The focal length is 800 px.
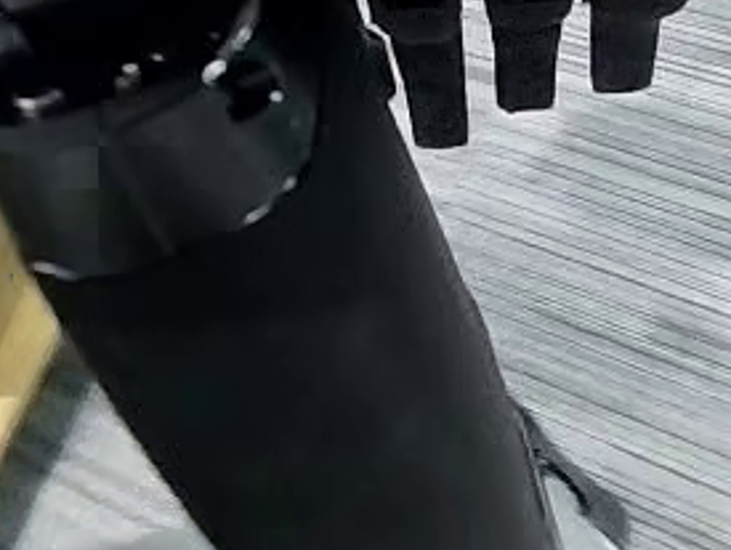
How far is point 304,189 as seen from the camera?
60 millimetres

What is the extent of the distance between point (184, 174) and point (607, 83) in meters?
0.112

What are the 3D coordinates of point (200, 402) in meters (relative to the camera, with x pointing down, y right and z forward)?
(0.010, -0.013, 0.068)

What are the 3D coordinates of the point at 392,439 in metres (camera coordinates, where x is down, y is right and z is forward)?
(0.014, 0.002, 0.073)

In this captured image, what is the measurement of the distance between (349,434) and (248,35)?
0.035m

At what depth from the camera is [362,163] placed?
0.209 ft

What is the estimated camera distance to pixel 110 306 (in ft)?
0.207

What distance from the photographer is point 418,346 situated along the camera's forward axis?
7.1cm

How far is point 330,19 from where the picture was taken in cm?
5.9

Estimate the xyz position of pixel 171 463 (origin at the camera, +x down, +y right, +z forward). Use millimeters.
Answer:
(16, -17, 74)

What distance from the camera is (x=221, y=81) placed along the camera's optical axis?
54 millimetres

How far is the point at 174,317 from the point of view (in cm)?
6.3

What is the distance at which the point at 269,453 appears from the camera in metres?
0.071

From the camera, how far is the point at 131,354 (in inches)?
2.61

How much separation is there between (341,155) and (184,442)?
0.028 m
